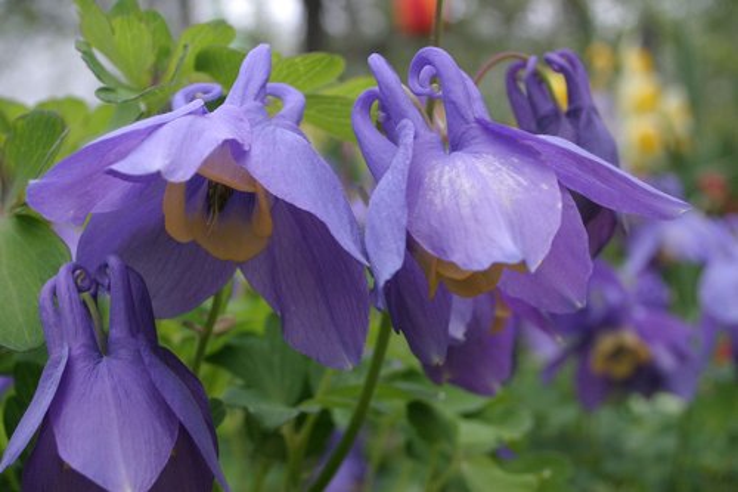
Estimate how far from the lens the green leaf located at column 266, row 364 is.
Answer:
32.9cm.
Give me the depth of the purple petal located at column 595, row 176.
Answer:
26.9cm.
Measure the purple petal located at column 595, row 176 to the green leaf located at column 266, row 364, straight line.
Answer:
8.9cm.
What's the spatial distance between the spot at column 166, row 61 and the spot at column 566, row 151?
Answer:
9.1cm.
Find the depth of the spot at column 166, row 61.
Answer:
32.1cm.
Where along the depth axis is the spot at column 15, row 284, counting from the camera?
Answer:
28.7cm.
I'd like the distance from the camera to the spot at column 566, row 151.
Answer:
26.5cm.
What's the range from the camera to the spot at column 83, row 423?
Answer:
25.3cm.
